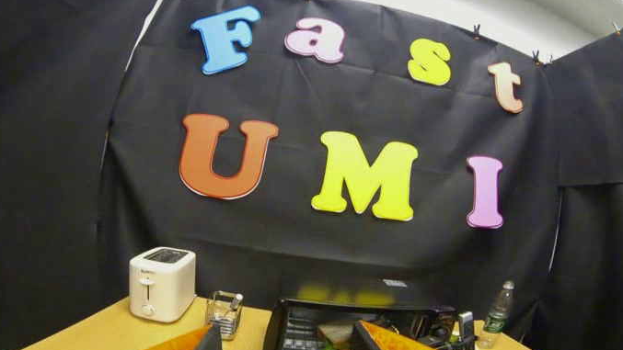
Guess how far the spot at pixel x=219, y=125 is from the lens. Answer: 911 mm
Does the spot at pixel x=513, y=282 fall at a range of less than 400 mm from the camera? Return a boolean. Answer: false
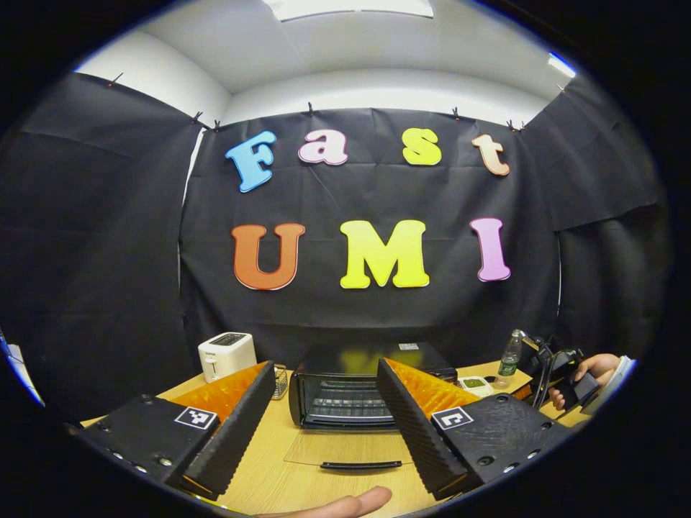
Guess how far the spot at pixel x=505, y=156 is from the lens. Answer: 834 mm
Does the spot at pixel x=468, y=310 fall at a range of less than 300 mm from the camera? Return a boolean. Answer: false
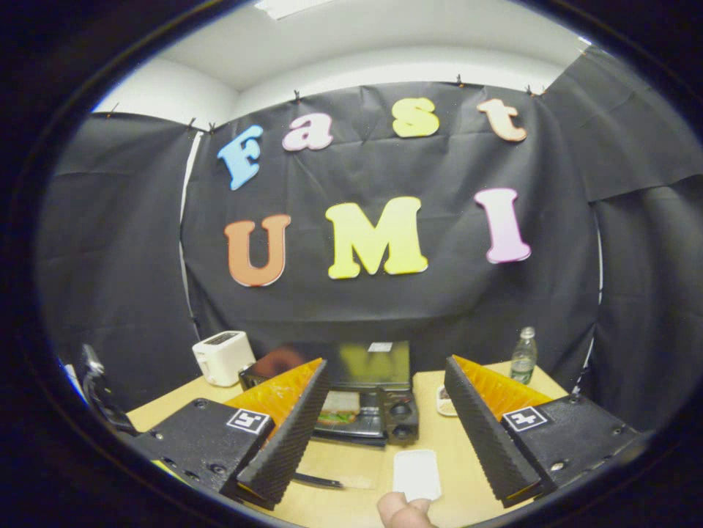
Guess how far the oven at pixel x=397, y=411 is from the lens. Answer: 321 mm
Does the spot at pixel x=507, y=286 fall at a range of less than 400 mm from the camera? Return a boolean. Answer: false
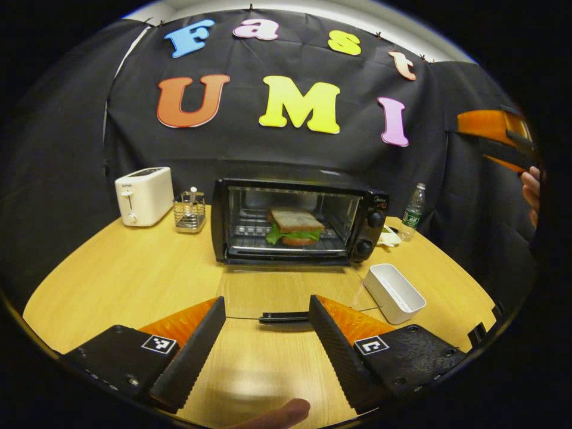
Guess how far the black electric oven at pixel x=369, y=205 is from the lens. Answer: 334 mm
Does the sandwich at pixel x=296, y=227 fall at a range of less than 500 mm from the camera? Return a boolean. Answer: true
